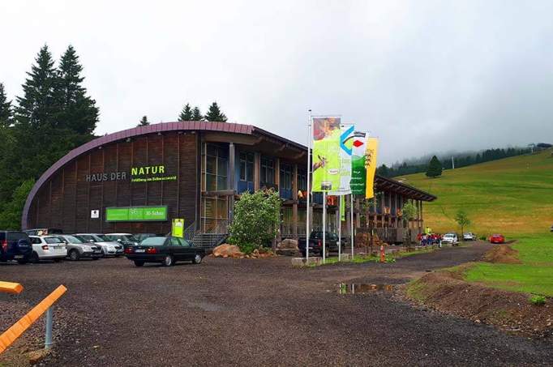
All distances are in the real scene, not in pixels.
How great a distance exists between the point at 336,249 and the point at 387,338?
106ft

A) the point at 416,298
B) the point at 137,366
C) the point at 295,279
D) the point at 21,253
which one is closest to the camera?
the point at 137,366

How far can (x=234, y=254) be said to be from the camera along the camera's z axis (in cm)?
3241

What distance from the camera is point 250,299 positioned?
12633 millimetres

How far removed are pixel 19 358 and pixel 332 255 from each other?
29524mm

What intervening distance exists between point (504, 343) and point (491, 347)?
36 centimetres

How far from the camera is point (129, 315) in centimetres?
1011

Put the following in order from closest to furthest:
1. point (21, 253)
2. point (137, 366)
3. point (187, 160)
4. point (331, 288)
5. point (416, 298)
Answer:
point (137, 366), point (416, 298), point (331, 288), point (21, 253), point (187, 160)

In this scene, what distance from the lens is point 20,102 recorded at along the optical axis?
71.9 m

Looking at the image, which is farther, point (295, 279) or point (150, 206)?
point (150, 206)

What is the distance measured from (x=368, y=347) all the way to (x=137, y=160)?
3741 centimetres

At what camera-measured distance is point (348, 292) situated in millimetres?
14047

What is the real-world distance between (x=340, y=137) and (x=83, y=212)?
27840 mm

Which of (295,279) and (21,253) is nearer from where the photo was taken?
(295,279)

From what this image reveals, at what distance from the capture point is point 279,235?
4197 cm

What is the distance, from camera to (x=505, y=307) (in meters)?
9.51

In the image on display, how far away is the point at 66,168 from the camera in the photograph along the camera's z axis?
45.5 m

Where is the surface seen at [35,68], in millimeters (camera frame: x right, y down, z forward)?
(-35407, -16900, 73812)

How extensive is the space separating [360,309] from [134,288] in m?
6.90

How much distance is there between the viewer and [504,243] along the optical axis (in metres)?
57.6

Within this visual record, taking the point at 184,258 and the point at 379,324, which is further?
the point at 184,258

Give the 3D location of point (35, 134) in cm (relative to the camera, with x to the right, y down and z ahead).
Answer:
(-3307, -667, 6894)

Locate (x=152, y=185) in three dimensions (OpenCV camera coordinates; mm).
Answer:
(-10128, 133, 41188)
